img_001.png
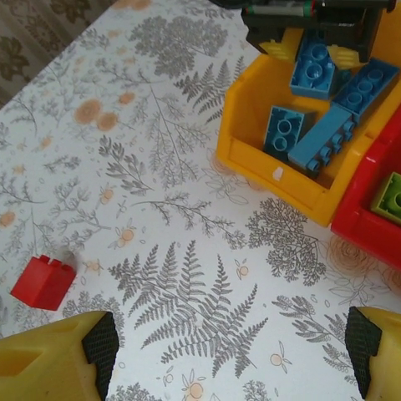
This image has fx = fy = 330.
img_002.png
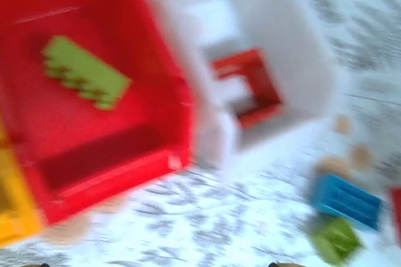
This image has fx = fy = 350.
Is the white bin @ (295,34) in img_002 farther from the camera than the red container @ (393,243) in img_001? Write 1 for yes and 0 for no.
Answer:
1
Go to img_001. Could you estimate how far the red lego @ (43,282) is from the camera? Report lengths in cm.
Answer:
around 29cm
